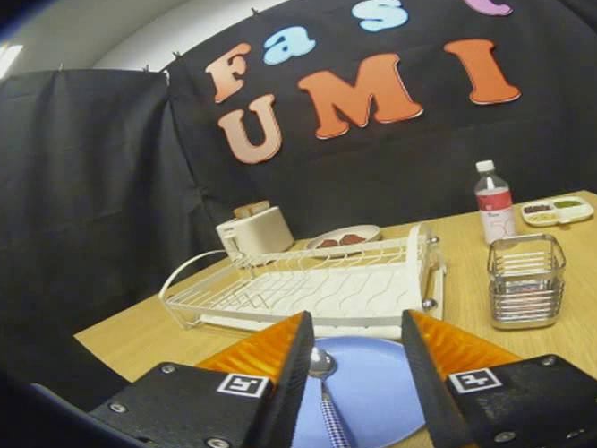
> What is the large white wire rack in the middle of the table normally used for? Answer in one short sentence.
It is used for holding washed dishes while they dry.
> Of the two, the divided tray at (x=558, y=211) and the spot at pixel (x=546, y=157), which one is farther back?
spot at pixel (x=546, y=157)
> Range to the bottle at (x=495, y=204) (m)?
0.409
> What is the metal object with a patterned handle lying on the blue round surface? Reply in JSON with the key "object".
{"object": "spoon"}
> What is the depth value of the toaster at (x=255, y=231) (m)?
0.766
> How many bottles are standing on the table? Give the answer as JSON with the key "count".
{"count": 1}
